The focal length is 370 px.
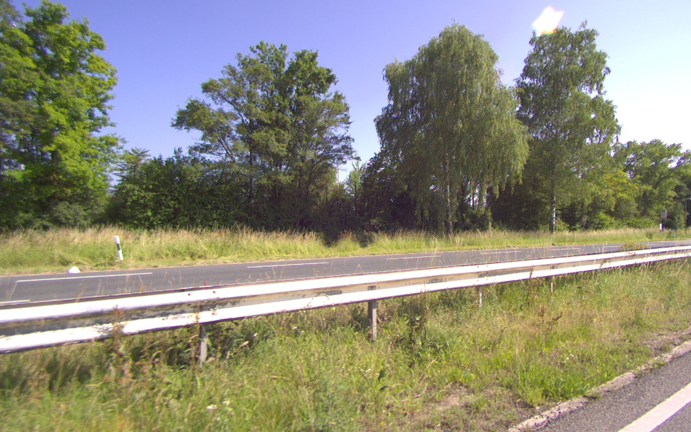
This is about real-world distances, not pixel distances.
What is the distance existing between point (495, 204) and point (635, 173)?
3601 centimetres

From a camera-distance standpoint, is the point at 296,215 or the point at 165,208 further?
the point at 296,215

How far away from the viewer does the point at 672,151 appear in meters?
65.0

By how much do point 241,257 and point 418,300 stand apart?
13.4 m

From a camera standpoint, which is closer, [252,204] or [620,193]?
[252,204]

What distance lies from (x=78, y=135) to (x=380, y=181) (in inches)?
882

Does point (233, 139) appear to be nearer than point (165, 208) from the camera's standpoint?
No

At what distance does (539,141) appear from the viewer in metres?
32.3

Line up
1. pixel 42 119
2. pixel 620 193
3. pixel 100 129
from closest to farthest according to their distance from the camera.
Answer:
pixel 42 119 → pixel 100 129 → pixel 620 193

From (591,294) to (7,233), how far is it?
25.4 metres

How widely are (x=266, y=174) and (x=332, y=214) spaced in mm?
6298

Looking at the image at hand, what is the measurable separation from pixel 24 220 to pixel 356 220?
2160 centimetres

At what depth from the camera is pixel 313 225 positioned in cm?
2872

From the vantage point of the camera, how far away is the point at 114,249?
14985mm

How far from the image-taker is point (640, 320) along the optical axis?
592 centimetres

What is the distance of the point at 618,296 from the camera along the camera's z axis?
6.84m

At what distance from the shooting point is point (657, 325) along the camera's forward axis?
5.80 metres

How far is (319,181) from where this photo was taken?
1140 inches

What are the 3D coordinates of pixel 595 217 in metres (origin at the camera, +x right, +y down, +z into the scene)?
(35.85, 0.23, 52.28)

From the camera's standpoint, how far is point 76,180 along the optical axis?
19353 mm

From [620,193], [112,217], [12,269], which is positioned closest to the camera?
[12,269]

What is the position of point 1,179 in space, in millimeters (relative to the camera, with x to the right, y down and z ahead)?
(-18046, -1825, 19805)

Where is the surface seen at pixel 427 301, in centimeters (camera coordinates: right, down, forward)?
(109, 109, 490)
